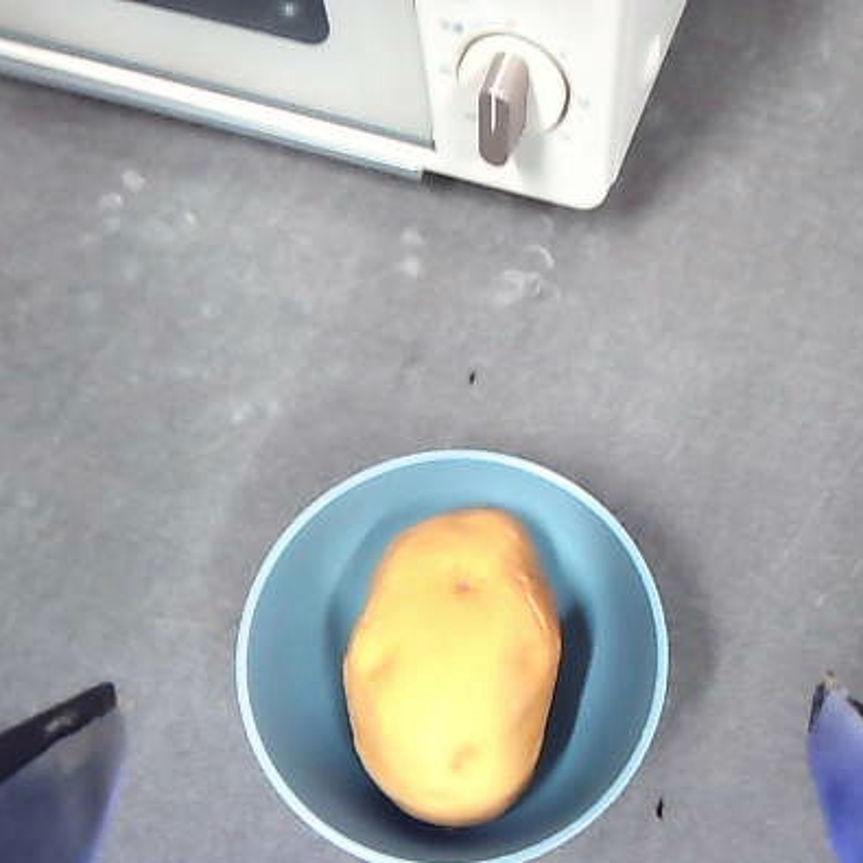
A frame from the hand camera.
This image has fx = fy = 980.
**From the camera, how far is the blue bowl at pixel (x=287, y=656)?**
Close to 278 millimetres.

**How wide is the tan-orange potato at pixel (x=455, y=665) where the fingers would close on it?**
58 millimetres

**length the tan-orange potato at pixel (x=455, y=665) please**
About 89 millimetres, I think.

**Based on this photo, what's the distance between the tan-orange potato at pixel (x=455, y=665) and the blue bowl at pixel (x=287, y=656)?**
~50 millimetres

**what is distance of the tan-orange potato at pixel (x=455, y=665) to the camera**
About 264 millimetres.

